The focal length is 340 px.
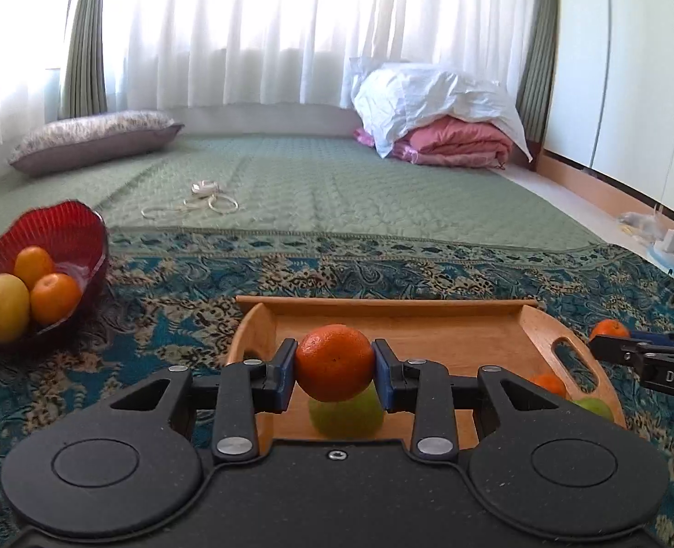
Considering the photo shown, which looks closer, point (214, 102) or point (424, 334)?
point (424, 334)

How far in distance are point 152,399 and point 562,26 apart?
78.01 inches

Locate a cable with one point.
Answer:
[201,201]

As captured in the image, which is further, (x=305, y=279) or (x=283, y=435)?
(x=305, y=279)

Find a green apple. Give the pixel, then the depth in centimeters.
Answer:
(345, 416), 21.4 centimeters

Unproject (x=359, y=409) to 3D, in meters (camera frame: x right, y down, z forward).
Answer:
(0.015, 0.090, 0.216)

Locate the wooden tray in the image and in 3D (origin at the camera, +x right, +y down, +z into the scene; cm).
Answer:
[430, 327], at (10.4, 5.9, 36.9)

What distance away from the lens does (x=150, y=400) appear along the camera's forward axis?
0.081 meters

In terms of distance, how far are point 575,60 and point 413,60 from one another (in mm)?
810

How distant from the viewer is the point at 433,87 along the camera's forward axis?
3.801 ft

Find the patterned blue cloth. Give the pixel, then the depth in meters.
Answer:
(385, 268), 0.492 meters

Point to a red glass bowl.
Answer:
(65, 232)

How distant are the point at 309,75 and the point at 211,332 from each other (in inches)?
54.11

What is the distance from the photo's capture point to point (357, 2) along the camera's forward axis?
1.171m

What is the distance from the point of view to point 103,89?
44.11 inches

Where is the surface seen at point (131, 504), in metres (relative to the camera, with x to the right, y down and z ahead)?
(-0.034, 0.038, 0.039)

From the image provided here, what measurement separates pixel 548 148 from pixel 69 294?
73.70 inches

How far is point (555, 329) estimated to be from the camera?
1.129 ft

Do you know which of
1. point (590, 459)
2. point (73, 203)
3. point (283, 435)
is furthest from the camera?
point (73, 203)

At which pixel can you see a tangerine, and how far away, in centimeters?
(333, 362), 12.4 centimeters

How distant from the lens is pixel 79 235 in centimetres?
35.1

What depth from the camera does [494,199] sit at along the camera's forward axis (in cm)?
92.4

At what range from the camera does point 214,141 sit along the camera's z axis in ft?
4.109
